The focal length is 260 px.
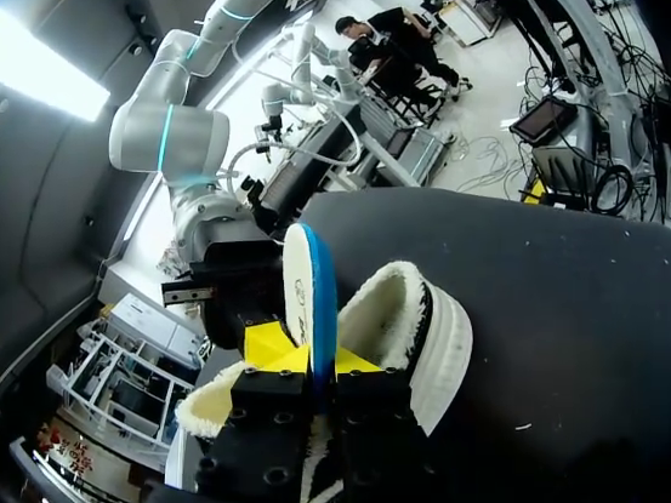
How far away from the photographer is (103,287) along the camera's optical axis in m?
3.256

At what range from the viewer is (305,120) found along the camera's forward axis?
11.713 ft

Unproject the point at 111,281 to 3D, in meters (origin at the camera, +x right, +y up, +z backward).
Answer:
(-4.073, -0.544, -3.320)

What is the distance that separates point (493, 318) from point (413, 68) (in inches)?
103.84

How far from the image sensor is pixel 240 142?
12.823 feet

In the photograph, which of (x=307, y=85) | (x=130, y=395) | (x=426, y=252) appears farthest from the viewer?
(x=130, y=395)

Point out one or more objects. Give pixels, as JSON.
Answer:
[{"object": "insole", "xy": [308, 287]}]

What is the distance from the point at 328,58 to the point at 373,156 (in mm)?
887

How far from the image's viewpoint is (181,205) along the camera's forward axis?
0.273 m

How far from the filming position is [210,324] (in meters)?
0.207

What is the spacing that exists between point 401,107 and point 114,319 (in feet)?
15.318

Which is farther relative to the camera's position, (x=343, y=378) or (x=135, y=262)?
(x=135, y=262)

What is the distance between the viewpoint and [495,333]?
11.8cm

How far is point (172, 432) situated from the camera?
194.8cm

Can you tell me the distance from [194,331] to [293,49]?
441.4cm

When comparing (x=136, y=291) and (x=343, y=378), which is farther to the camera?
(x=136, y=291)

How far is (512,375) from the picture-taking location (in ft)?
0.314

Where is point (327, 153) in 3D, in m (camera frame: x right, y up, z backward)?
(-0.038, 0.480, -1.189)
